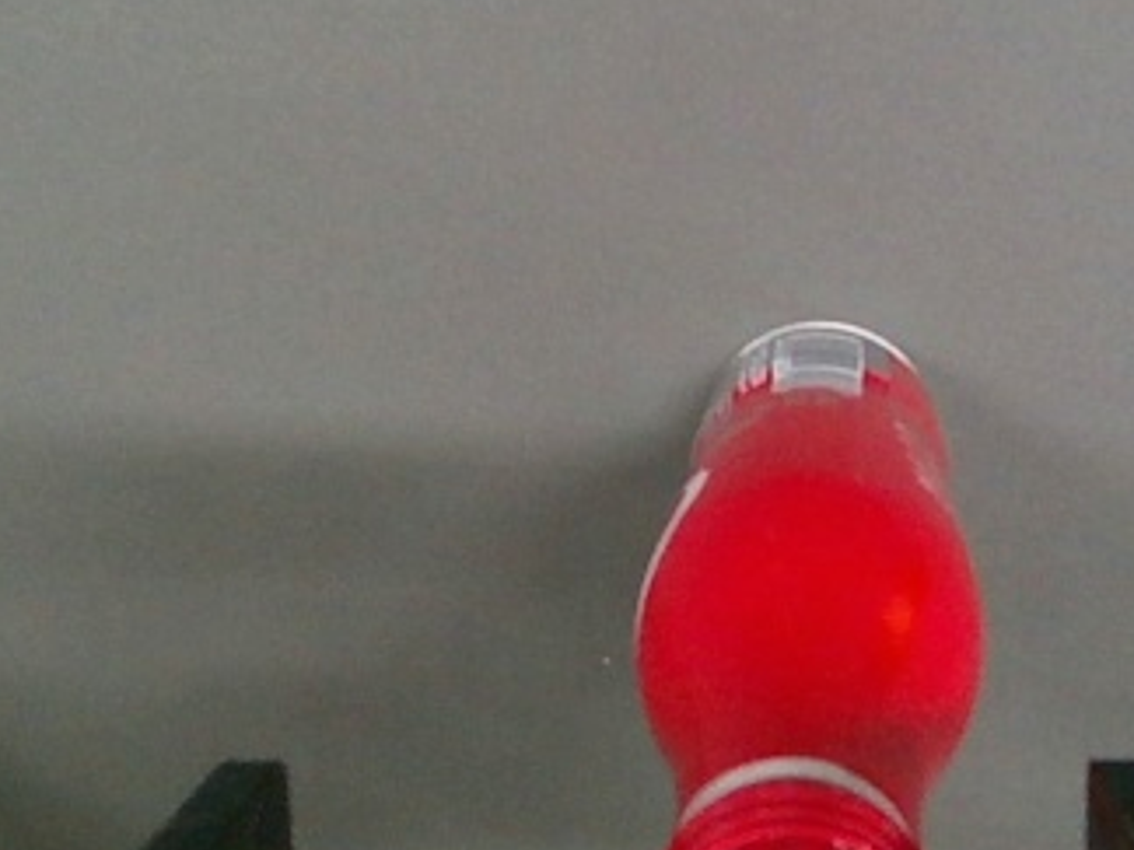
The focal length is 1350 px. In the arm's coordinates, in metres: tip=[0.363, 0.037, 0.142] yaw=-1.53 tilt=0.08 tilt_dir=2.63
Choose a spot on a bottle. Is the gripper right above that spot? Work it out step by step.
Bottle: at (810, 641)
Going straight down, the gripper lands at: (674, 785)
Error right in the image ≈ 0.017 m
Error up in the image ≈ 0.013 m
Image right, in the arm's axes = (cos(yaw), sin(yaw)) = (cos(-1.53), sin(-1.53)) = (0.041, -0.999)
Image up, in the arm's axes = (-sin(yaw), cos(yaw)) = (0.999, 0.041)
Move = error right * image right + error up * image up = 0.017 * (0.041, -0.999) + 0.013 * (0.999, 0.041) = (0.014, -0.016) m
Target = tip + move = (0.363, 0.037) + (0.014, -0.016) = (0.377, 0.021) m
Length of the move = sqrt(0.014^2 + (-0.016)^2) = 0.021 m
Lined up (within 0.02 m)? 0.021 >= 0.02, so no
